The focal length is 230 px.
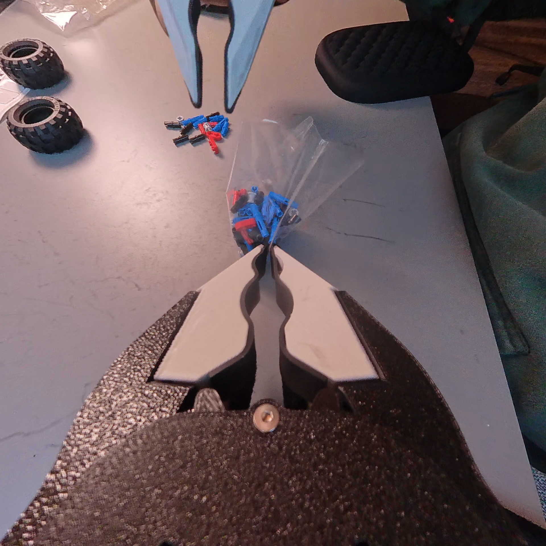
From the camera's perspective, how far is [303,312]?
0.087m

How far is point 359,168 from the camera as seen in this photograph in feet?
0.743

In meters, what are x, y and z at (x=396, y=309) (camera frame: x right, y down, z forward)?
(0.092, 0.027, 0.172)

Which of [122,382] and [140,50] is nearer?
[122,382]

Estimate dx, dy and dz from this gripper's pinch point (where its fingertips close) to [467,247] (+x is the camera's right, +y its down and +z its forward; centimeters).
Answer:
(16.4, -0.7, 4.0)

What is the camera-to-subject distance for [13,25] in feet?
1.014

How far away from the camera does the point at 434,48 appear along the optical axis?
27.5 cm

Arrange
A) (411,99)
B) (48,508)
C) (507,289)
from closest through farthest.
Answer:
(48,508) < (507,289) < (411,99)

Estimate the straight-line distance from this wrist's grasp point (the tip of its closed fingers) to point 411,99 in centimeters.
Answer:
27.7

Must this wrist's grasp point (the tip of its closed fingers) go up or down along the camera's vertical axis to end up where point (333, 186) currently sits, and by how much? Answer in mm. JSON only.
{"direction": "up", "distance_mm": 67}

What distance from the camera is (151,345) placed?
0.074m

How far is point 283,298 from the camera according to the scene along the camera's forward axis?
0.106 meters

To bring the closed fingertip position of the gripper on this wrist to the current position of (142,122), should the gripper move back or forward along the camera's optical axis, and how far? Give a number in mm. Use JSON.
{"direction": "forward", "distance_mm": 91}

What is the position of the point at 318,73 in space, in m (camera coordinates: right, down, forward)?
(0.057, -0.248, 0.285)

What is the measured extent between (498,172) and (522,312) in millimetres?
113

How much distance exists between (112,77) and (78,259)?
0.243 meters

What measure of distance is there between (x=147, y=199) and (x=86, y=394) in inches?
6.10

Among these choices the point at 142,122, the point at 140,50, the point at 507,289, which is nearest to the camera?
the point at 507,289

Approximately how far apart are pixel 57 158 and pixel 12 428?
0.226 m

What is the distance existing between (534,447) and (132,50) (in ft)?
1.978

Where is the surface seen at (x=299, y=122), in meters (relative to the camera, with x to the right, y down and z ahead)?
(0.029, -0.164, 0.250)

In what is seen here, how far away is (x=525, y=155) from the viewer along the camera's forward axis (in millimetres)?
182

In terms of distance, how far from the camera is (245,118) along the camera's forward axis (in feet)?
0.823

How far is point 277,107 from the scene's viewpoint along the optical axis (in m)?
0.259

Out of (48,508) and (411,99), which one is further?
(411,99)

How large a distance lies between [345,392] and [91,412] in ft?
0.212
